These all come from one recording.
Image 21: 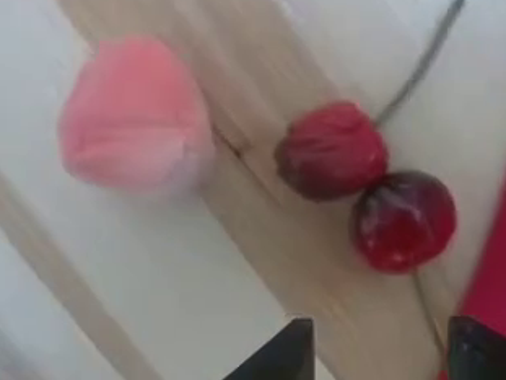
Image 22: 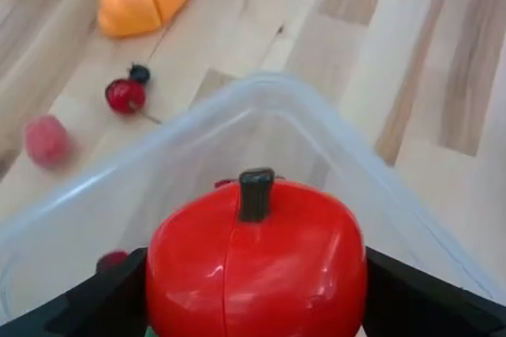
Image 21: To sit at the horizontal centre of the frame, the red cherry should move left.
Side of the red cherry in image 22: left.
